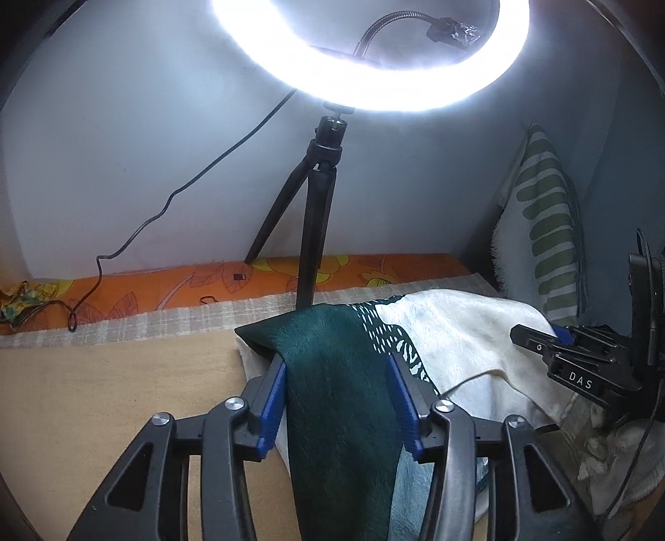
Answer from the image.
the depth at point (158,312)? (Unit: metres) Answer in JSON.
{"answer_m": 0.217}
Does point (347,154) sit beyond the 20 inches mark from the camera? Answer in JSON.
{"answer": false}
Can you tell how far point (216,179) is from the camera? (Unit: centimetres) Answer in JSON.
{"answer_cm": 22.5}
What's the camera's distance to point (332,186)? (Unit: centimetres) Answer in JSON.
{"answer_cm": 23.8}
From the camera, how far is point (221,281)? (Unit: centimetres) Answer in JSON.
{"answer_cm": 28.6}
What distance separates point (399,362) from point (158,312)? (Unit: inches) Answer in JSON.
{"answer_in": 9.5}
